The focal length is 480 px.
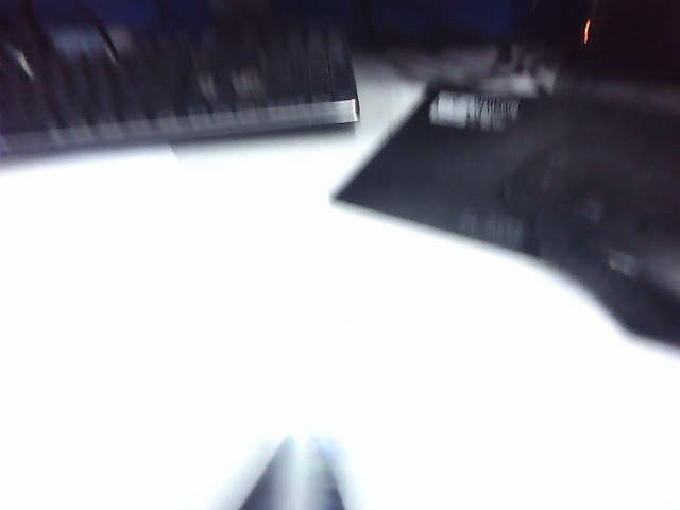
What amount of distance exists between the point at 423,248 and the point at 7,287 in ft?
0.839

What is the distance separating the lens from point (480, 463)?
20.4cm

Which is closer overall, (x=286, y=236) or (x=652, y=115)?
(x=286, y=236)

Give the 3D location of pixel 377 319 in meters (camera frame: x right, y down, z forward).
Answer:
(0.017, 0.036, 0.265)

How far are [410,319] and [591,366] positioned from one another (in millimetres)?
91

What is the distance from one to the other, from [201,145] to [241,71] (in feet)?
0.245

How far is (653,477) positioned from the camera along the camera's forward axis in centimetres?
19.7

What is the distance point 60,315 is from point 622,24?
482 millimetres

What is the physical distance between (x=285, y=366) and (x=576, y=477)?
0.138 metres

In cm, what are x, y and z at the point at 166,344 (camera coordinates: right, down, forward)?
(-9.6, 4.9, 25.8)

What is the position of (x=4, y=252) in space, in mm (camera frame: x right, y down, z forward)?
(-224, -1, 319)

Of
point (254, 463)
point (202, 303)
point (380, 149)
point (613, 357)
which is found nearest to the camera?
point (254, 463)

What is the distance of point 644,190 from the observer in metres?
0.332

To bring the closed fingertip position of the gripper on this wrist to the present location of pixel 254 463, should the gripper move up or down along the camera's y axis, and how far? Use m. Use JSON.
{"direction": "down", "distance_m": 0.053}

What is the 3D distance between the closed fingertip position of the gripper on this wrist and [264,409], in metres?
0.139

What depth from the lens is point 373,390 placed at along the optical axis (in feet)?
0.761

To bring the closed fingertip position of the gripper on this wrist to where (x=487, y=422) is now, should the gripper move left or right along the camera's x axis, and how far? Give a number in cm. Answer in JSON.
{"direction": "right", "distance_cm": 7.2}

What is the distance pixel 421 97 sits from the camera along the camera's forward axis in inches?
18.10

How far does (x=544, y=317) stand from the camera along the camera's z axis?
0.857 feet

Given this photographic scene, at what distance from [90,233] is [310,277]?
0.525 feet

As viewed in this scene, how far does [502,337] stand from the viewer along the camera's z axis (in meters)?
0.253

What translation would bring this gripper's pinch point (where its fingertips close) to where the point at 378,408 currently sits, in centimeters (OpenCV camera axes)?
(2.4, 3.5, 12.9)

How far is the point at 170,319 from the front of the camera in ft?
0.887

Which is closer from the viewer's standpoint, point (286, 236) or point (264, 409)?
point (264, 409)

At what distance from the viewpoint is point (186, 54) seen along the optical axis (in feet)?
1.457

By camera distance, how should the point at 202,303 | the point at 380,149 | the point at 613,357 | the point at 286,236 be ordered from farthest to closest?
the point at 380,149 > the point at 286,236 > the point at 202,303 > the point at 613,357
